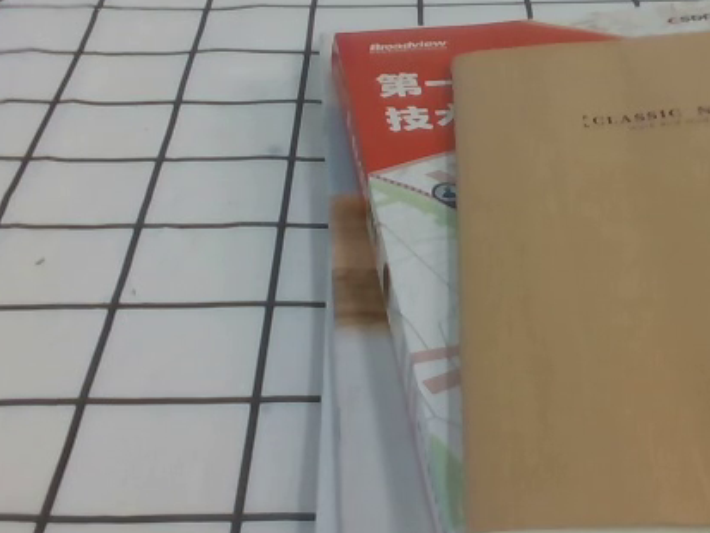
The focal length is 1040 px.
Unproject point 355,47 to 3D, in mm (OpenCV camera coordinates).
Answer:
(0, -83, 396)

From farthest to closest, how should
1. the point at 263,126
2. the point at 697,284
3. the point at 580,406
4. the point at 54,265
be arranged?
the point at 263,126 → the point at 54,265 → the point at 697,284 → the point at 580,406

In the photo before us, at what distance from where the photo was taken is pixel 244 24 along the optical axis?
1.521 feet

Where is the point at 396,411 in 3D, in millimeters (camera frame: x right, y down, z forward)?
(11, 39, 276)

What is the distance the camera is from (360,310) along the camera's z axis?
1.006 feet

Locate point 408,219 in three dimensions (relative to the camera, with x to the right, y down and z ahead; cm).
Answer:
(1.6, -1.4, 31.4)

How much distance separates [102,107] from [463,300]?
0.203 meters

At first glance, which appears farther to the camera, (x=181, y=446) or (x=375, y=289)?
(x=375, y=289)

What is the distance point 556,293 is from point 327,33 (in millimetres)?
218

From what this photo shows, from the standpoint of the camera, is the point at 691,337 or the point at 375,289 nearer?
the point at 691,337

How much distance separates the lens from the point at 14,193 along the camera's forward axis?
0.377 metres

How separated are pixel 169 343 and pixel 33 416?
0.142ft

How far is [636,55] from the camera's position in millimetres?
361

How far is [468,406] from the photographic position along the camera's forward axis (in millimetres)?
245

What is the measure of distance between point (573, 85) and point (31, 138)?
0.203 meters

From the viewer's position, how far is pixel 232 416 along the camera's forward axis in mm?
291

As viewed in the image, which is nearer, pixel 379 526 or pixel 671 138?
pixel 379 526

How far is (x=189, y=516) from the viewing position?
26.6 cm

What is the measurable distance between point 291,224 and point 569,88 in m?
0.105

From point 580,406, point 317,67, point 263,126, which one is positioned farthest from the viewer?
point 317,67

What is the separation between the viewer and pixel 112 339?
0.317 meters

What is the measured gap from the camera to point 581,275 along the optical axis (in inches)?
10.92

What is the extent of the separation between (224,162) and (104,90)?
0.075 metres
